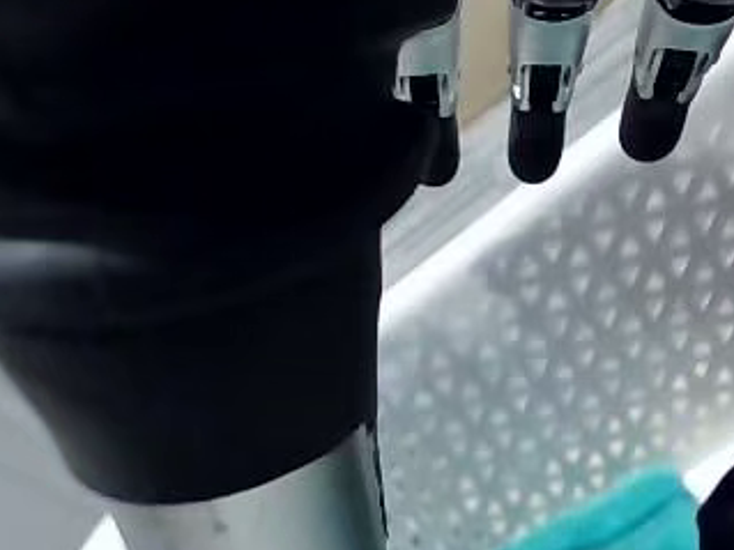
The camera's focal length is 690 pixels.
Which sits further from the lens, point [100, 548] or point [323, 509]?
point [100, 548]

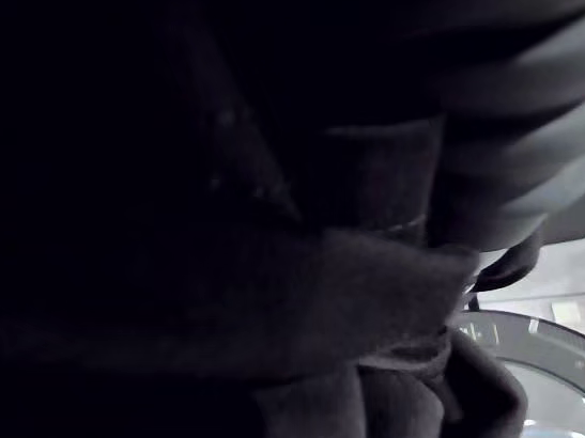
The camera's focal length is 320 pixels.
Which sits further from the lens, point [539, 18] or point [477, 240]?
point [477, 240]

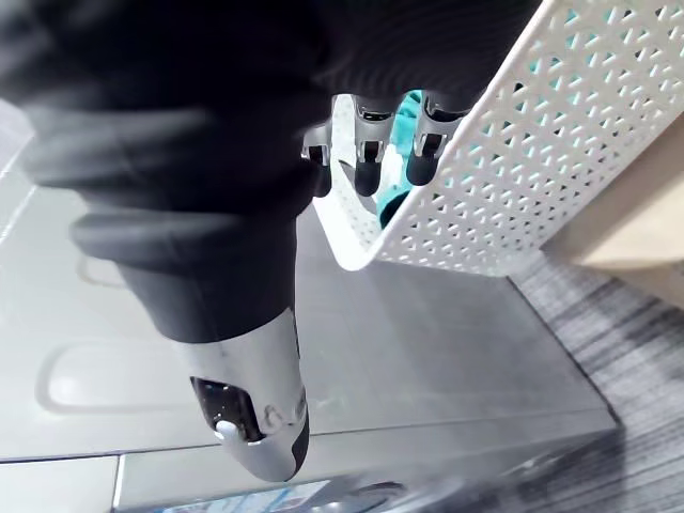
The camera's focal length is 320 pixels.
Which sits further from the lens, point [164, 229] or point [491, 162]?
point [491, 162]

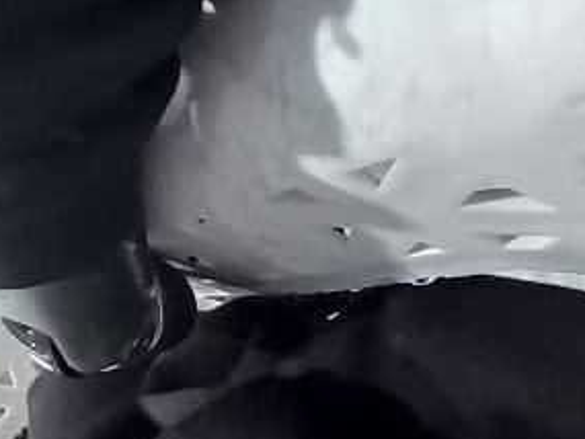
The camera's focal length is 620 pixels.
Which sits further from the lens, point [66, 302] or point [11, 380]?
point [11, 380]

